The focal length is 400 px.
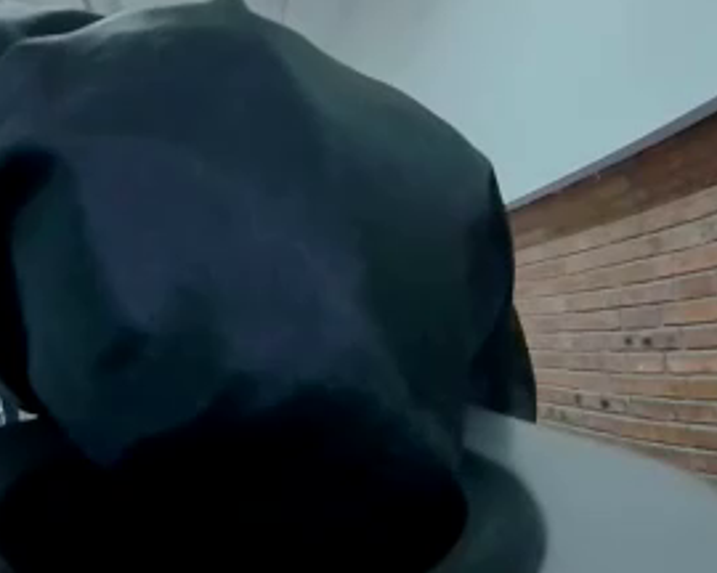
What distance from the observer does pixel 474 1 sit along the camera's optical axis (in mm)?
1193

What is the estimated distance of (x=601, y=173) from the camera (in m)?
1.052

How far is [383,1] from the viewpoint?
1.840 metres

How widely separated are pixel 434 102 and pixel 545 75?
2.140 feet

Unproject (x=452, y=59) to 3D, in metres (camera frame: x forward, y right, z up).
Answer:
(1.400, 0.401, 0.857)

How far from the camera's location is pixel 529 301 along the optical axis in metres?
1.433

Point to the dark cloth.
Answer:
[203,279]

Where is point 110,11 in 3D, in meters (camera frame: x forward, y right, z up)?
(1.535, -1.323, 1.432)

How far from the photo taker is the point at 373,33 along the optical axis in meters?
2.054

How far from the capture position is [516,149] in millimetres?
1200

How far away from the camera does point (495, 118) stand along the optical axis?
125.8cm

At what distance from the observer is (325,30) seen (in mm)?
2512
